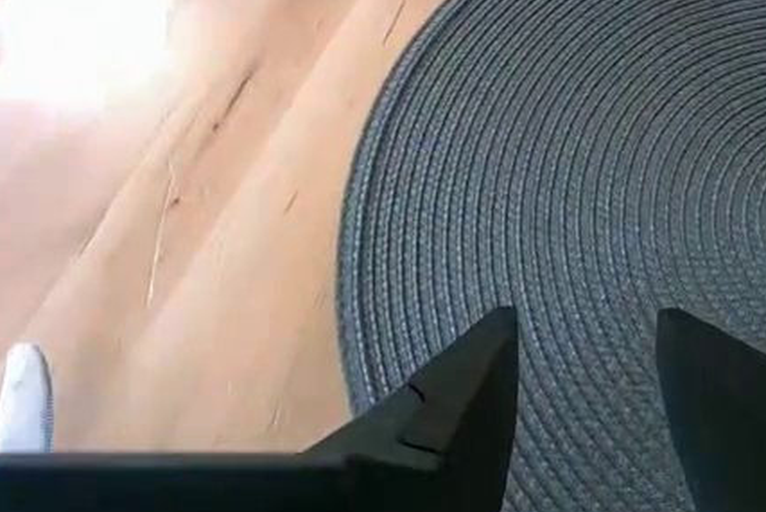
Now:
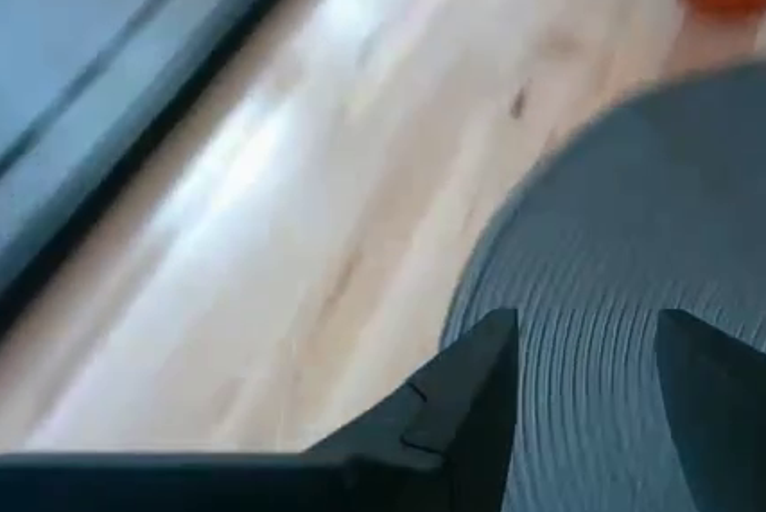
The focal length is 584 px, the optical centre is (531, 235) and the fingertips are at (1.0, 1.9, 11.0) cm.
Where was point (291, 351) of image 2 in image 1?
[166, 175]
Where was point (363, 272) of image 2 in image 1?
[256, 90]
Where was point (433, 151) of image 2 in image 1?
out of view
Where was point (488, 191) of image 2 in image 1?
[413, 6]
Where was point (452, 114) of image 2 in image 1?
out of view
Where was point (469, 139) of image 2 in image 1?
out of view
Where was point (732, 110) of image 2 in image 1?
out of view
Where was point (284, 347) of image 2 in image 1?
[155, 172]
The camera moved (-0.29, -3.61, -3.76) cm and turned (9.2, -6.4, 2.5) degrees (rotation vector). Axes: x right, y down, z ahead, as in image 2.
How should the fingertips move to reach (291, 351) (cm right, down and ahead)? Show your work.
In image 1: (166, 175)
Lens distortion: small
Corrected for the turn = (166, 175) rotated by (-9.2, 6.4, -2.5) degrees = (251, 283)
Disparity in y = 283 − 351 = -68 px
Pixels from centre = 283 − 235 = 48 px
Depth = (focal length × move down − pixels from centre × move ahead) ÷ disparity = (584 × (-3.61) − 48 × (-3.76)) ÷ (-68) = (-2108.24 − (-180.48)) ÷ (-68) = -1927.76 ÷ (-68) = 28.3 cm
Right of the camera = (x − centre x) × depth ÷ focal length = (291 − 531) × 28.3 ÷ 584 = -11.6 cm
Down from the camera = (y − centre y) × depth ÷ focal length = (351 − 235) × 28.3 ÷ 584 = 5.6 cm
From the fingertips = (right, down, depth) − fingertips = (-11.6, 5.6, 28.3) − (1.0, 1.9, 11.0) = (-12.6, 3.7, 17.3) cm
Between the fingers? no
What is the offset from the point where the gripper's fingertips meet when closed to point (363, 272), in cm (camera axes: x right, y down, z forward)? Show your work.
In image 1: (256, 90)
Lens distortion: small
Corrected for the turn = (256, 90) rotated by (-9.2, 6.4, -2.5) degrees = (334, 201)
Disparity in y = 201 − 272 = -71 px
Pixels from centre = 201 − 235 = -34 px
Depth = (focal length × move down − pixels from centre × move ahead) ÷ disparity = (584 × (-3.61) − (-34) × (-3.76)) ÷ (-71) = (-2108.24 − 127.84) ÷ (-71) = -2236.08 ÷ (-71) = 31.5 cm
Right of the camera = (x − centre x) × depth ÷ focal length = (363 − 531) × 31.5 ÷ 584 = -9.1 cm
Down from the camera = (y − centre y) × depth ÷ focal length = (272 − 235) × 31.5 ÷ 584 = 2.0 cm
From the fingertips = (right, down, depth) − fingertips = (-9.1, 2.0, 31.5) − (1.0, 1.9, 11.0) = (-10.1, 0.1, 20.5) cm
Between the fingers? no
